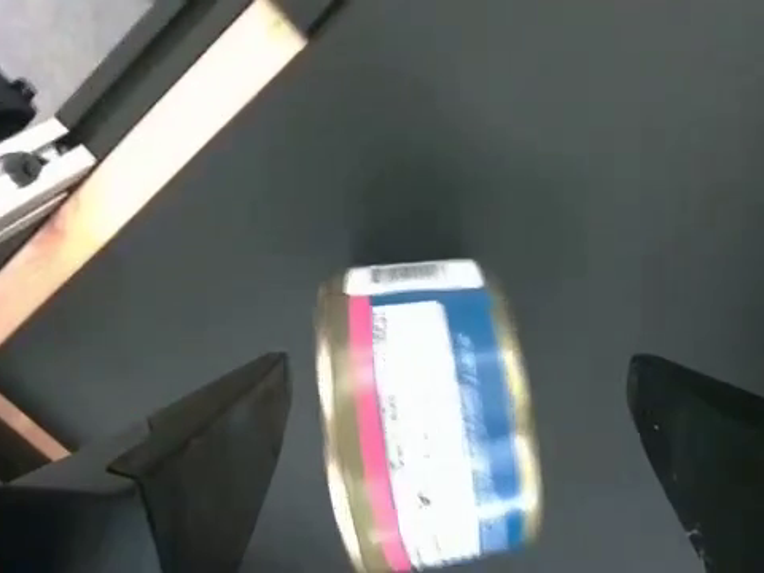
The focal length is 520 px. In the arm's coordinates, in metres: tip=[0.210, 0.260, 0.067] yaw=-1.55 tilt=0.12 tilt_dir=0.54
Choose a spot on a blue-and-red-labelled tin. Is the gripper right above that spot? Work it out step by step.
Blue-and-red-labelled tin: at (433, 471)
Where the gripper would land: (462, 374)
Error right in the image: about -0.005 m
Error up in the image: about -0.018 m
Image right, in the arm's axes = (cos(yaw), sin(yaw)) = (cos(-1.55), sin(-1.55)) = (0.021, -1.000)
Image up, in the arm's axes = (-sin(yaw), cos(yaw)) = (1.000, 0.021)
Move = error right * image right + error up * image up = -0.005 * (0.021, -1.000) + (-0.018) * (1.000, 0.021) = (-0.018, 0.005) m
Goal = tip + move = (0.210, 0.260) + (-0.018, 0.005) = (0.192, 0.265) m
Length of the move = sqrt((-0.018)^2 + 0.005^2) = 0.019 m
Lined up (within 0.02 m)? 0.019 < 0.02, so yes
